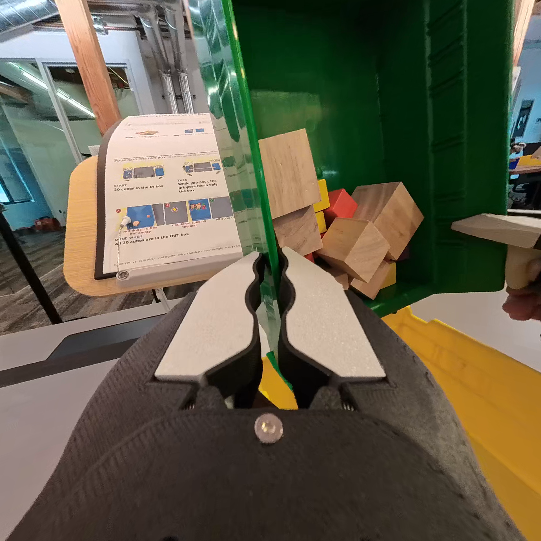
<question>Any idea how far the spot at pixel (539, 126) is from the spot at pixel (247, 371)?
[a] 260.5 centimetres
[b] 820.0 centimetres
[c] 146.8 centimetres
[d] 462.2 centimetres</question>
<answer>b</answer>
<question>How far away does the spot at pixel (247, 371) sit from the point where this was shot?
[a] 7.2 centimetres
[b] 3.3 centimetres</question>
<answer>a</answer>
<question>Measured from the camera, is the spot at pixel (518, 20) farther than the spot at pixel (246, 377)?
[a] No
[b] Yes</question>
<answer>b</answer>
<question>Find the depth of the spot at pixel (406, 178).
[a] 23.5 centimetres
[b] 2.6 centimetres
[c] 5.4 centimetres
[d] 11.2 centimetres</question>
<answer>a</answer>
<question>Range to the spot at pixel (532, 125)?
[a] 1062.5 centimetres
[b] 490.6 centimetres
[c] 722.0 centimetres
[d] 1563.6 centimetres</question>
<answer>b</answer>
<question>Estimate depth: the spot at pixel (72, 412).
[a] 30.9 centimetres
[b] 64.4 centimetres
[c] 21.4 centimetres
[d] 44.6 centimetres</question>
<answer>a</answer>
